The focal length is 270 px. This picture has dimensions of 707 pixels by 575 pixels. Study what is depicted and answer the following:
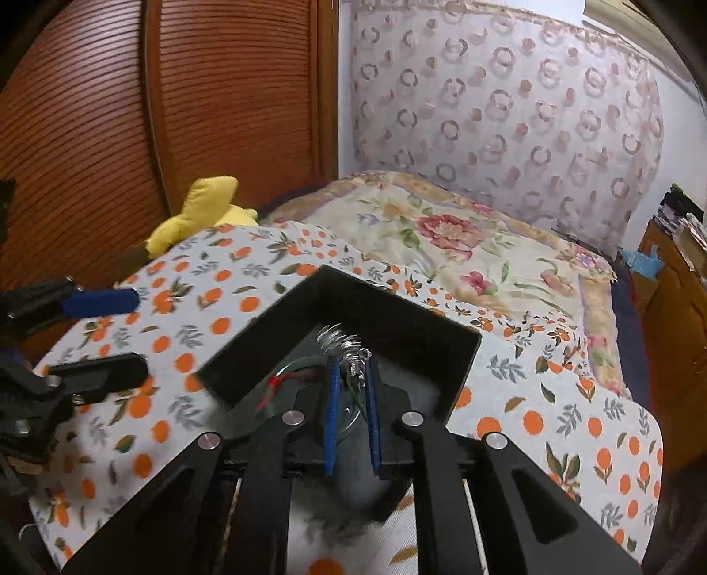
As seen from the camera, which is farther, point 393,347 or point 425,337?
point 393,347

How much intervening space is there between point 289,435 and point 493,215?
1254 mm

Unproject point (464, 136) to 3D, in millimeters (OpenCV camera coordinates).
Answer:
(768, -1104, 1510)

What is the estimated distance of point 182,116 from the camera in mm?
544

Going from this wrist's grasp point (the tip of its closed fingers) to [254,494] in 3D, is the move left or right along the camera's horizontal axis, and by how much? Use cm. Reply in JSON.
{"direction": "left", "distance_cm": 2.3}

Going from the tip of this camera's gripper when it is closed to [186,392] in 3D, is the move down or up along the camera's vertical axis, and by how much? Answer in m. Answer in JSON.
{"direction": "down", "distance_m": 0.040}

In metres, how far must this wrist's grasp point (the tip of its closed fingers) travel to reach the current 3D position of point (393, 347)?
0.083

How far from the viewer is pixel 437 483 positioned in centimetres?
5.3

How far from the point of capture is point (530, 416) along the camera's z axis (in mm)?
168

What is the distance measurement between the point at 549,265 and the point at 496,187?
3.451ft

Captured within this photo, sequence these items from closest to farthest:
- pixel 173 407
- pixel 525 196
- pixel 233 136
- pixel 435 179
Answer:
1. pixel 173 407
2. pixel 233 136
3. pixel 525 196
4. pixel 435 179

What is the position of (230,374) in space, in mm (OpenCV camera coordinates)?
(-79, 50, 161)

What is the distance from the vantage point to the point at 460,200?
115.1 cm

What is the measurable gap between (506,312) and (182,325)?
27.57 inches

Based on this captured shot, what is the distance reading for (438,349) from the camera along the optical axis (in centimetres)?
18.2

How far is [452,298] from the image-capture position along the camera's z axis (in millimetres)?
661

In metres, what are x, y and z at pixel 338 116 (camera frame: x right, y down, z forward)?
(-0.101, -1.398, 1.763)

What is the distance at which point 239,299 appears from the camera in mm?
265

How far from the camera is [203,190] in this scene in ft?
1.516

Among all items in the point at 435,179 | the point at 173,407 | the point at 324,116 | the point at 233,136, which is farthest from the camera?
the point at 435,179

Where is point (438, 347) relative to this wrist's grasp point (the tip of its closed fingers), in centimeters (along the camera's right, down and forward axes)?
(5.9, -0.2, 5.1)

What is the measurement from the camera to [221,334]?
0.231m

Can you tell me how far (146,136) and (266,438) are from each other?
87.7cm

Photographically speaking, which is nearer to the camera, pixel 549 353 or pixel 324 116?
pixel 549 353

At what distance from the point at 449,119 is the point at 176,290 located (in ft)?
6.310

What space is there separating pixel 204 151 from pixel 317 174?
62.7 centimetres

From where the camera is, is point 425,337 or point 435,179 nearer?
point 425,337
